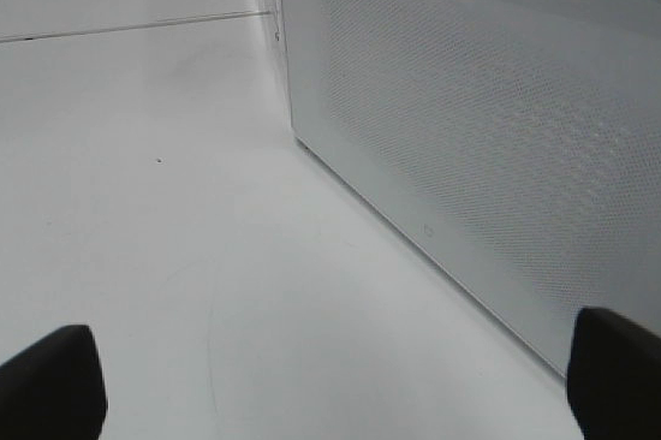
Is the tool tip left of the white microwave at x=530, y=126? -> yes
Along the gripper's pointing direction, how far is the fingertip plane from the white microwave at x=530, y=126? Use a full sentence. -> The fingertips would come level with the white microwave at x=530, y=126 after a forward move of 199 mm.
